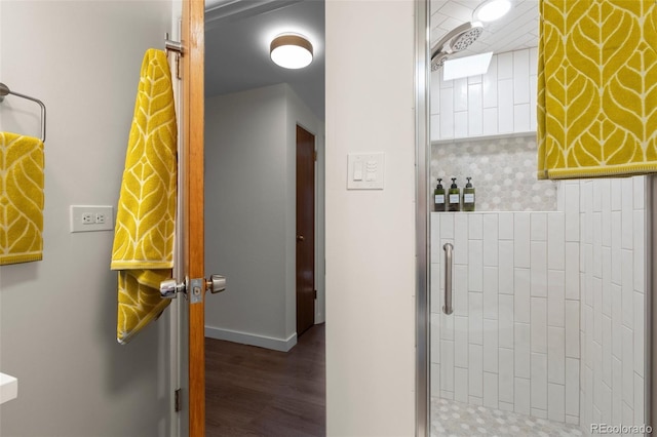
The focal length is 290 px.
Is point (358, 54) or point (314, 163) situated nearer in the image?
point (358, 54)

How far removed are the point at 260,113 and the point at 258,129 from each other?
0.49ft

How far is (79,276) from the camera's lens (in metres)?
1.04

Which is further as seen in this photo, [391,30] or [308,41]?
[308,41]

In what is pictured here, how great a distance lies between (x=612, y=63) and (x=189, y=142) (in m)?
1.01

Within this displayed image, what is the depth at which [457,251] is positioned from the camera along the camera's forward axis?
4.89 ft

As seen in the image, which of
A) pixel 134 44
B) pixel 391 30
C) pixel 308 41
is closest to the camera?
pixel 391 30

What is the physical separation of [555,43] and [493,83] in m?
0.77

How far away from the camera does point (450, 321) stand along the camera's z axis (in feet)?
4.82

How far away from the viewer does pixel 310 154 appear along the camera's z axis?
3.13m

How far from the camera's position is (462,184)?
139 cm

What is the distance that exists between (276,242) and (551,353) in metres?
1.98

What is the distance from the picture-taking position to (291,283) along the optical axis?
263 cm

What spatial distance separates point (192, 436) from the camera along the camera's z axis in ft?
2.33

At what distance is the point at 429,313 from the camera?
92cm

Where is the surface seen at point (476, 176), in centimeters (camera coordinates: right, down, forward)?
(73, -20, 143)

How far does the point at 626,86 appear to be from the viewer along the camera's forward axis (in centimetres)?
66

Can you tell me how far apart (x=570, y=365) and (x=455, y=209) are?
91 centimetres

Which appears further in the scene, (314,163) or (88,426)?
(314,163)

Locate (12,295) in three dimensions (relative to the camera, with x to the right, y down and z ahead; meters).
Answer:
(-0.93, 0.23, 0.87)

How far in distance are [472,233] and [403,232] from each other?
77 centimetres

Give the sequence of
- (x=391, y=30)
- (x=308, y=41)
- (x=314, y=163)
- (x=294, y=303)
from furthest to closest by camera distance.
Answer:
1. (x=314, y=163)
2. (x=294, y=303)
3. (x=308, y=41)
4. (x=391, y=30)

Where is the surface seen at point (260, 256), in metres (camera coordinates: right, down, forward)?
(-0.61, 0.35, 2.64)
